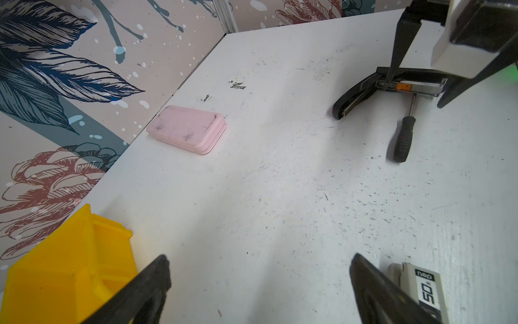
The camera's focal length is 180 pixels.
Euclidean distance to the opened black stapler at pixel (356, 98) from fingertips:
30.5 cm
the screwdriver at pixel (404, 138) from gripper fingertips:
25.9 cm
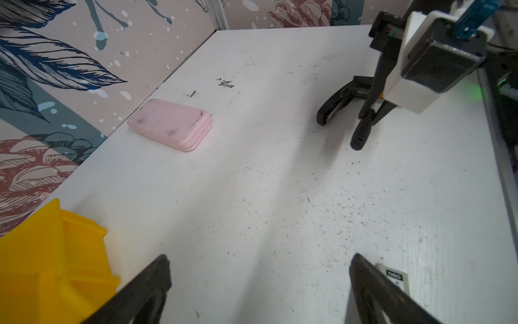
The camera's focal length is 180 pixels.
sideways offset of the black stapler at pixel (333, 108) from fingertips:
Right 13.7 cm
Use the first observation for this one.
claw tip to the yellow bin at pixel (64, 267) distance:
37.8 cm
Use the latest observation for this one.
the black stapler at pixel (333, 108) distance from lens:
31.7 cm
